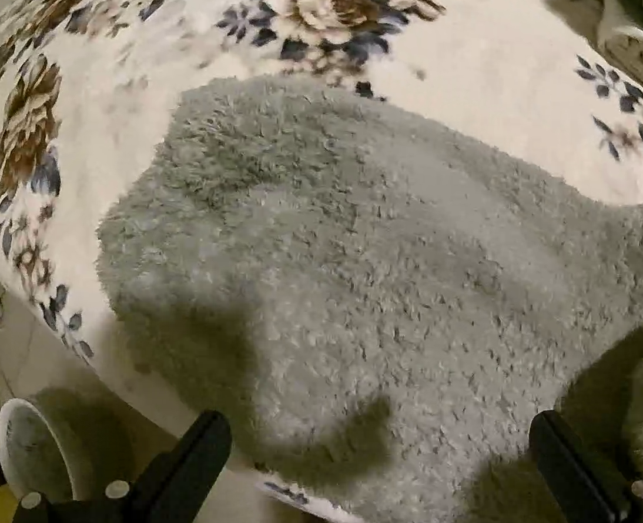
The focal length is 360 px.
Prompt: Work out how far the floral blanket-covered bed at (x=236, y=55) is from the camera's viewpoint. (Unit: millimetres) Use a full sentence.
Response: Relative to the camera, the floral blanket-covered bed at (x=236, y=55) sits at a depth of 233 millimetres.

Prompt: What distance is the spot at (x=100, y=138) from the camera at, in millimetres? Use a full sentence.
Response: Along the camera's viewing axis, the spot at (x=100, y=138) is 230 millimetres out.

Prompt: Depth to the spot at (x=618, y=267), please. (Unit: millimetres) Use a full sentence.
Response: The spot at (x=618, y=267) has a depth from the camera of 174 millimetres.

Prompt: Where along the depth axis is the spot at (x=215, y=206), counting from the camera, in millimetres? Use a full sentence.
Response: Looking through the camera, the spot at (x=215, y=206) is about 201 millimetres away.

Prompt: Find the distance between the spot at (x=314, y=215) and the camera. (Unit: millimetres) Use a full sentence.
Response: In this image, the depth of the spot at (x=314, y=215) is roughly 195 millimetres.

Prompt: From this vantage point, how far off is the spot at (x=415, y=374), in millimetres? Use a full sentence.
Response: Seen from the camera, the spot at (x=415, y=374) lies at a depth of 171 millimetres.

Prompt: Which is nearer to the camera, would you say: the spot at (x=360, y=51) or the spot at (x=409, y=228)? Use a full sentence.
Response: Looking at the spot at (x=360, y=51) and the spot at (x=409, y=228), what sits nearer the lens is the spot at (x=409, y=228).

